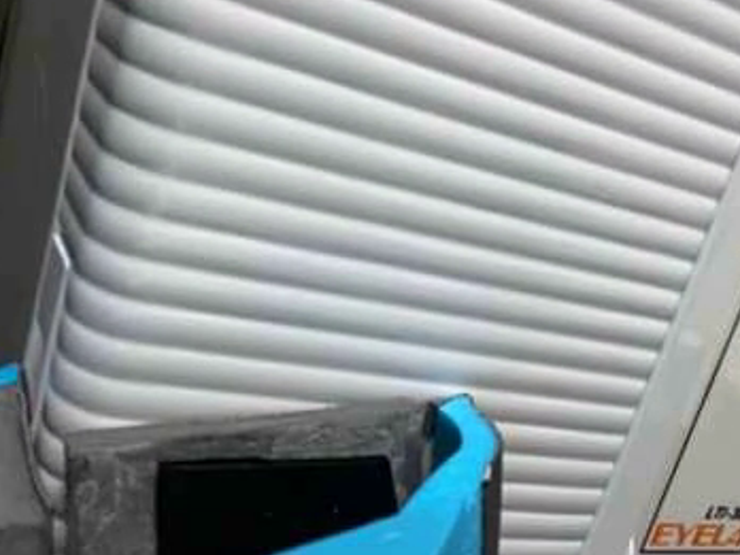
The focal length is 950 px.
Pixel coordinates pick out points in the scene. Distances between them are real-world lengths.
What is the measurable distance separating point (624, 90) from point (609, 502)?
0.319 ft

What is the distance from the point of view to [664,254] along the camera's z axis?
0.197 m

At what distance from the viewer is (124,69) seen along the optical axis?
158mm

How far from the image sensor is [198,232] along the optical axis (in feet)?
0.542

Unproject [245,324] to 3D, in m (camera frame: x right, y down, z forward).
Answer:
(-0.022, 0.008, 0.173)

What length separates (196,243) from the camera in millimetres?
166

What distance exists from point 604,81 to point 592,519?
4.04 inches

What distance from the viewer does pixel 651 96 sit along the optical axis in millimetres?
182

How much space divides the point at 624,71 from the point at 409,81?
0.043 metres

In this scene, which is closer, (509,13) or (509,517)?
(509,13)

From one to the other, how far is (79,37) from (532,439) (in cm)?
11.6

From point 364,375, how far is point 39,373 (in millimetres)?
57

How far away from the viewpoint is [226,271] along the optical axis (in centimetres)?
16.9

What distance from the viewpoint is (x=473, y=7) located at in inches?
6.49

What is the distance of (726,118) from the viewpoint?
0.620 feet

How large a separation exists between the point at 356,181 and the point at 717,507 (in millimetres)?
135

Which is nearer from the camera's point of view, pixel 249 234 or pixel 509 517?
pixel 249 234

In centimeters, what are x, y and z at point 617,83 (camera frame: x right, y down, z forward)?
(4.6, -3.6, 17.8)

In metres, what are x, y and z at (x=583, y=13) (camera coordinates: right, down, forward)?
(0.038, -0.047, 0.171)

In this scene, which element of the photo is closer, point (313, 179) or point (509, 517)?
point (313, 179)

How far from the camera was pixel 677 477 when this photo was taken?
0.738ft
